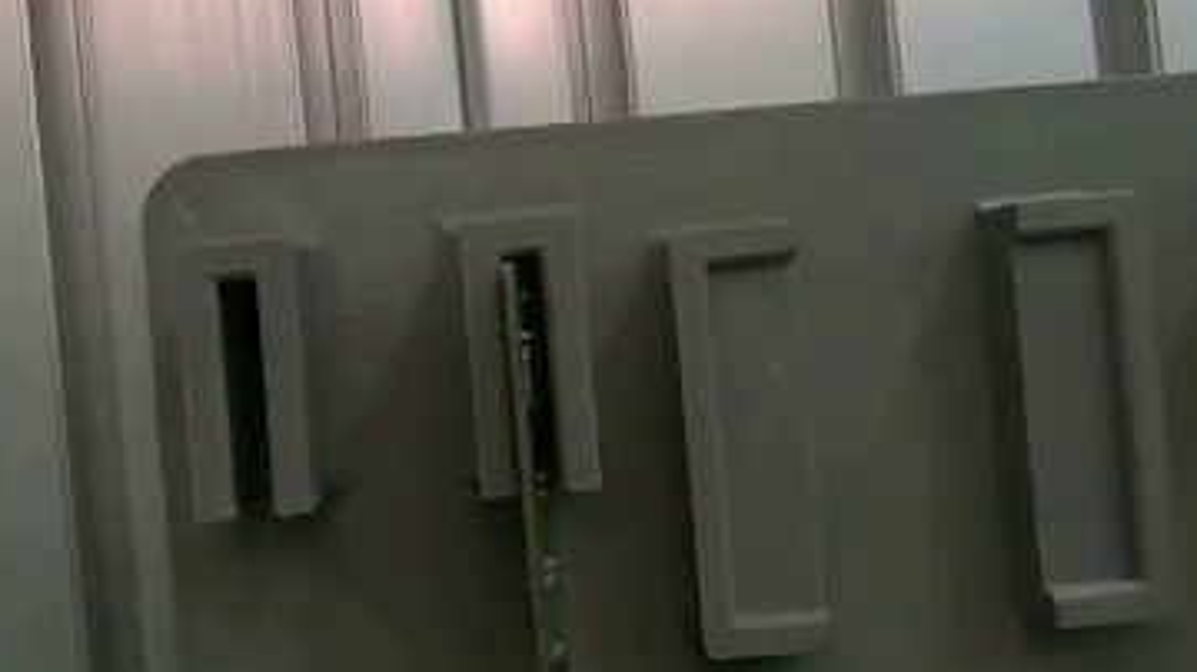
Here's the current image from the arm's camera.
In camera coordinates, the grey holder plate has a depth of 19cm.
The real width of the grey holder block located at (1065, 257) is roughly 2cm.
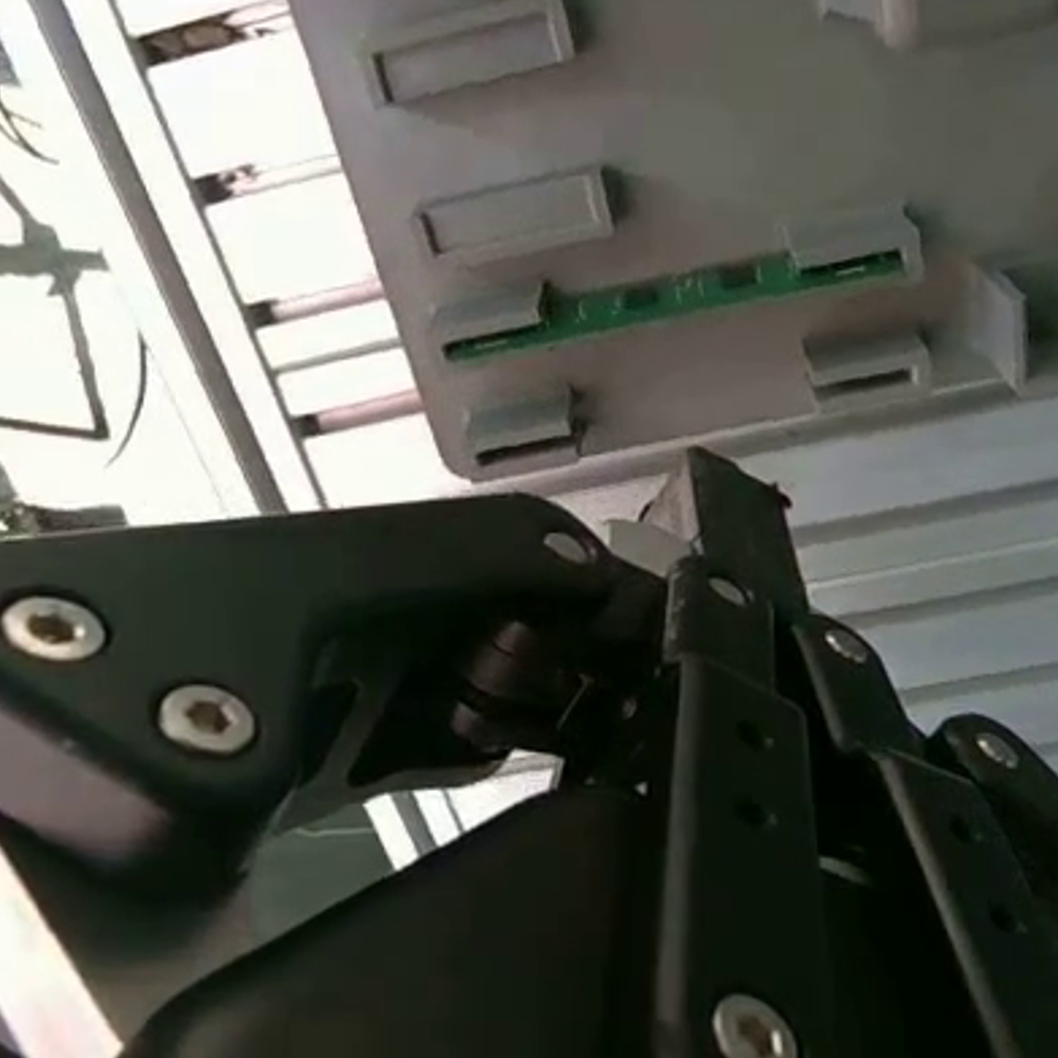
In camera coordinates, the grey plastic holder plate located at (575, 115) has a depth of 30cm.
